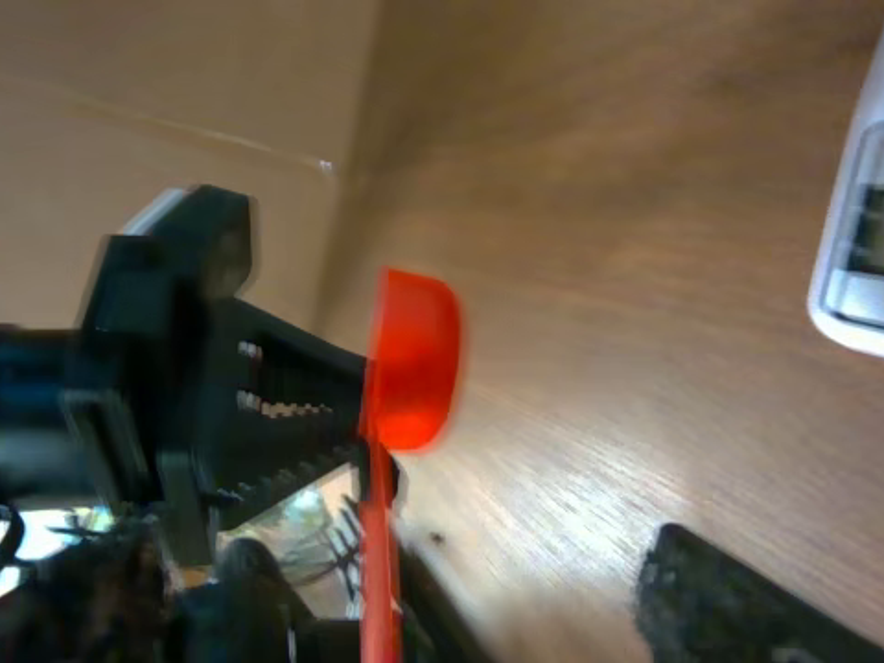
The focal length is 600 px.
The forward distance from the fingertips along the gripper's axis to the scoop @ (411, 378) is 75 mm.
